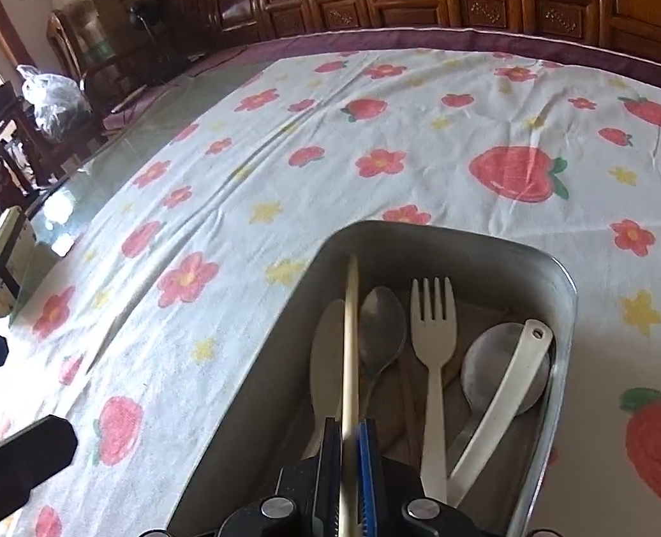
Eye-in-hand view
Prompt: From where this photo was taken, how far away is pixel 570,38?
A: 57.4 centimetres
B: 40.8 centimetres
C: 80.8 centimetres
Response: C

Prompt: From where this photo was taken, how far away is pixel 280,217?
A: 65.6 centimetres
B: 31.4 centimetres
Response: B

Prompt: From where this photo was taken, how far away is pixel 51,461?
A: 8.4 centimetres
B: 2.0 centimetres
C: 4.1 centimetres
D: 0.9 centimetres
Response: A

Prompt: From where this photo was taken, how far away is pixel 590,45?
A: 54.7 centimetres
B: 78.5 centimetres
Response: B

